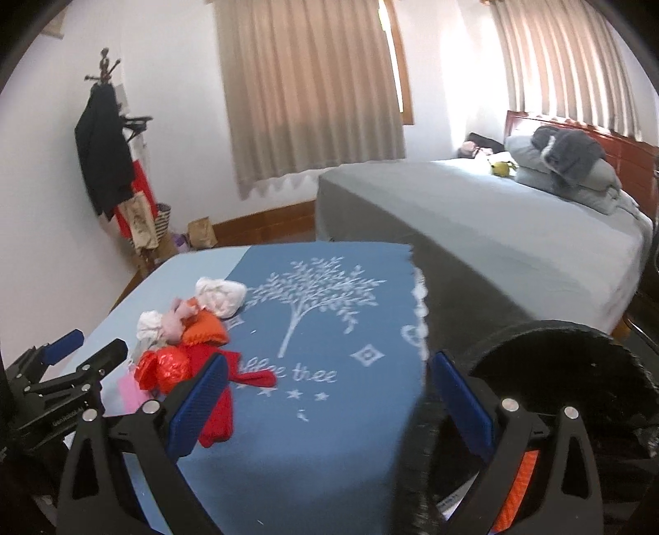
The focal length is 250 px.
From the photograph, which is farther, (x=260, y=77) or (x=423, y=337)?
(x=260, y=77)

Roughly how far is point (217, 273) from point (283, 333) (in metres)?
0.245

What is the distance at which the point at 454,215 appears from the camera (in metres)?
0.690

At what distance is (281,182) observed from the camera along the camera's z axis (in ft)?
6.797

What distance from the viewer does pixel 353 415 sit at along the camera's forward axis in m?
0.199

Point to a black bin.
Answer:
(577, 370)

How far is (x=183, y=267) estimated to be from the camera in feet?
1.690

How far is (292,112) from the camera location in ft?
5.659

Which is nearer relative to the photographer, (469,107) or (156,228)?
(156,228)

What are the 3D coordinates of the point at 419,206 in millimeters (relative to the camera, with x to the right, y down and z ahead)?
(299, -251, 795)

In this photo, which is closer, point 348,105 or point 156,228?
point 156,228

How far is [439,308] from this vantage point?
2.125 feet

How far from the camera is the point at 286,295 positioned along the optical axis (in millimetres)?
368

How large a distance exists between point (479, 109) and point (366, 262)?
10.192 ft

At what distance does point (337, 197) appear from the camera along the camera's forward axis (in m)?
1.375

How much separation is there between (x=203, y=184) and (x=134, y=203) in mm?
863

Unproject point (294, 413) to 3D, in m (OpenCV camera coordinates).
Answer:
(-0.033, 0.122, 0.207)

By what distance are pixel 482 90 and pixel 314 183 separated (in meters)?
2.340
